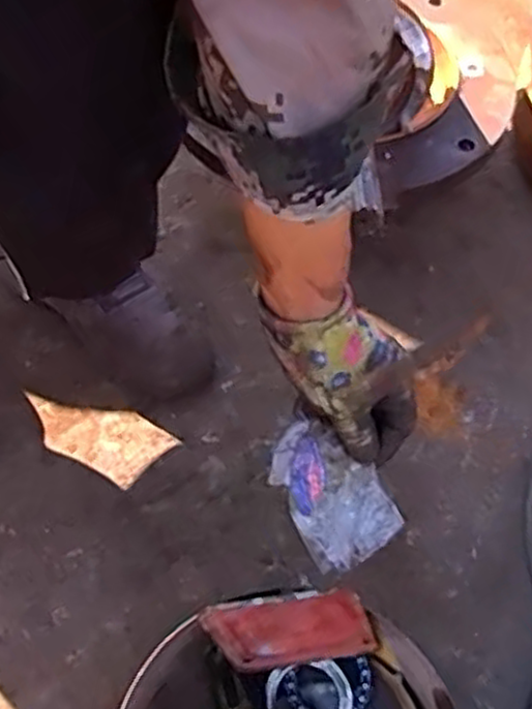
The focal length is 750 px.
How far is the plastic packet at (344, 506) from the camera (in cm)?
54.5
